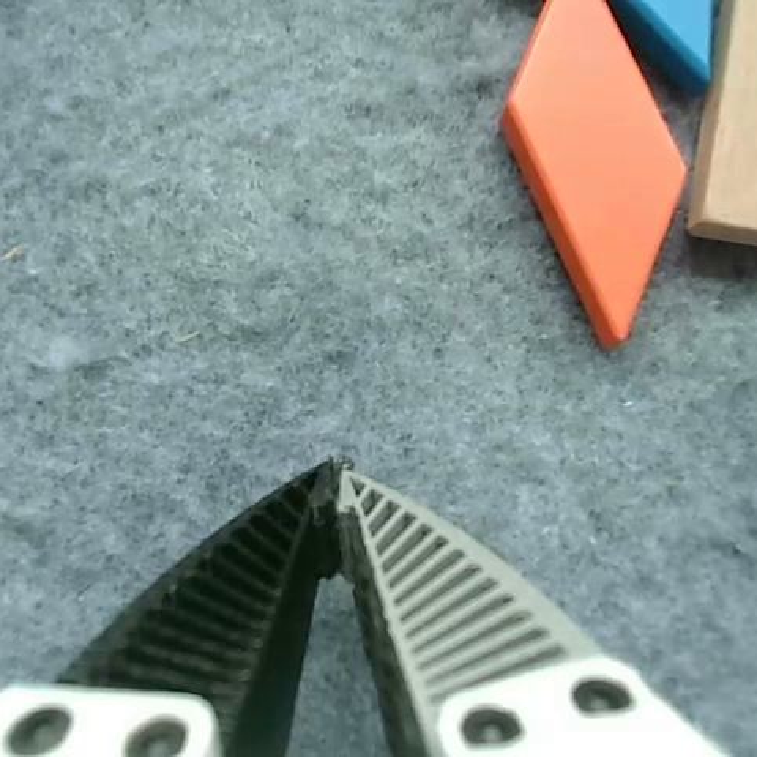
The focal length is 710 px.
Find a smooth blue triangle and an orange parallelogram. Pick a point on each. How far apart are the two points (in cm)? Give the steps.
Smooth blue triangle: at (669, 32), depth ~ 12.9 cm
Orange parallelogram: at (592, 145), depth ~ 12.7 cm
Gap across the image ~ 2.5 cm
Depth gap = 12.9 - 12.7 = 0.2 cm
Total distance = sqrt(gap across the image**2 + depth gap**2) = sqrt(2.5**2 + 0.2**2) = 2.5 cm
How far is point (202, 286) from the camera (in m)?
0.138
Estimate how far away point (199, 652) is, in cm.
8.5
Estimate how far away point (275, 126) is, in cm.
14.1
